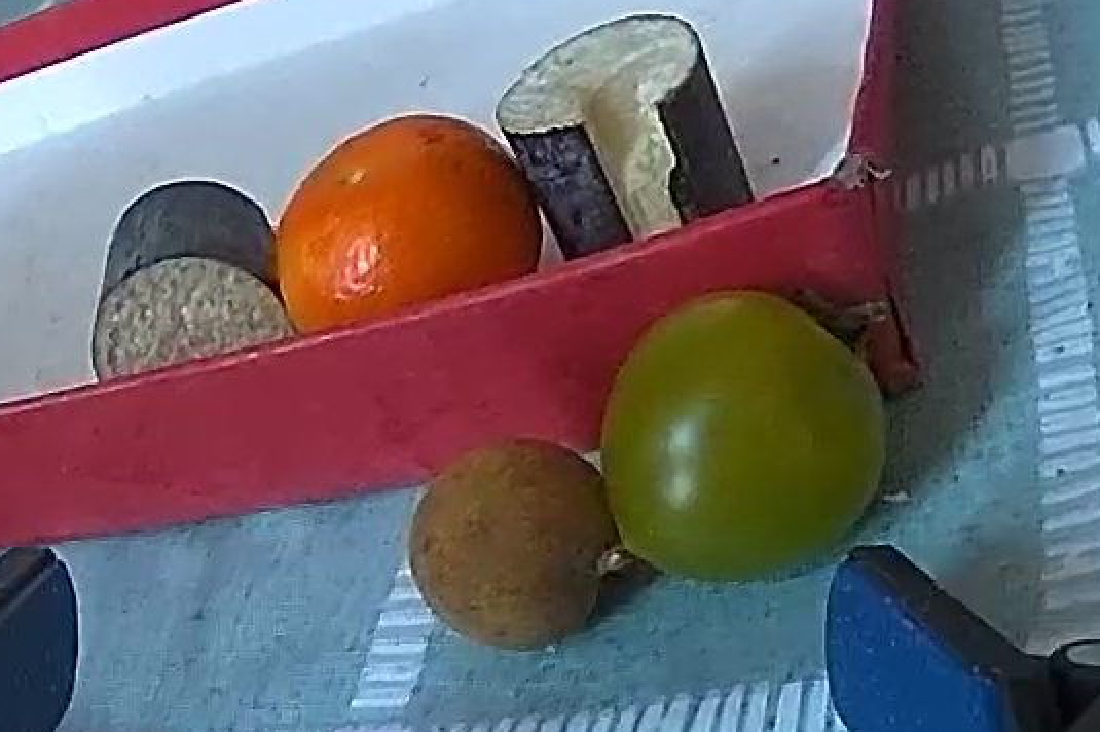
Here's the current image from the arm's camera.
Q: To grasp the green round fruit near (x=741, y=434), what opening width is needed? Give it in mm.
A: It measures about 34 millimeters.
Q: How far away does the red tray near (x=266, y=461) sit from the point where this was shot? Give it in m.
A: 0.232 meters.
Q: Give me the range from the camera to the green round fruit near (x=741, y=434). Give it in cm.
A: Depth: 17.1 centimeters.
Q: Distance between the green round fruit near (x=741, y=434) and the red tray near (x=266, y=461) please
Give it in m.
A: Close to 0.087 meters.
